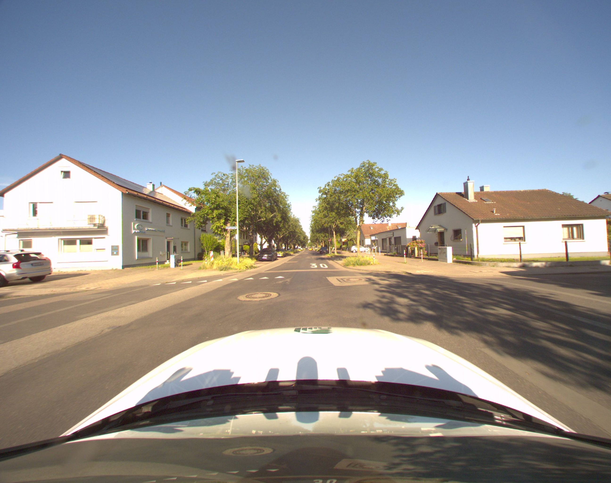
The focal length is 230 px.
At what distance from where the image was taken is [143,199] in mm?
20374

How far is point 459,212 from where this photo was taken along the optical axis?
19090 millimetres

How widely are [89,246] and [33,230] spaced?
334 cm

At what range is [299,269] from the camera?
1575 centimetres

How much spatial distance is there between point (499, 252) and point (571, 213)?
5.90 m

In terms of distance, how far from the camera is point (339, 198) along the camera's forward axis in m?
19.0

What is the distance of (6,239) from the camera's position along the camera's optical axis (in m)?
17.5

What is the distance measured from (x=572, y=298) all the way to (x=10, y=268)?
2256 centimetres

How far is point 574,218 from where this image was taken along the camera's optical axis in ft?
57.1

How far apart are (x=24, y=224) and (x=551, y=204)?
41.8 meters

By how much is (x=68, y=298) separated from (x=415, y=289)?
39.9 ft

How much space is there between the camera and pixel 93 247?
1798 centimetres

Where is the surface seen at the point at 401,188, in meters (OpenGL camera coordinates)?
(7.11, 3.99, -17.75)

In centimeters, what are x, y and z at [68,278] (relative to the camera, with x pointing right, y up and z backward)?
(-1479, -234, -1401)

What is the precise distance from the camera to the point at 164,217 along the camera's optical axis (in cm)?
2391

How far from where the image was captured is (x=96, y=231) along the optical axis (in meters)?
17.9

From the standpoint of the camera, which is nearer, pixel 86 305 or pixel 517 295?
pixel 517 295

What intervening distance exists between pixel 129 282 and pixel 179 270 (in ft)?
15.3

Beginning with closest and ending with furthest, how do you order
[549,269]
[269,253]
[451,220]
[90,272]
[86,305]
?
[86,305] < [549,269] < [90,272] < [451,220] < [269,253]

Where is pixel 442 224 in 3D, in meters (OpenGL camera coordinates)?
(12.54, 1.42, -21.57)

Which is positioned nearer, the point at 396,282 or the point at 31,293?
the point at 396,282

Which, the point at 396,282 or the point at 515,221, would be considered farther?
the point at 515,221

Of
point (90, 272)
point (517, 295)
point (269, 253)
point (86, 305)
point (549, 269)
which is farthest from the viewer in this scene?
point (269, 253)
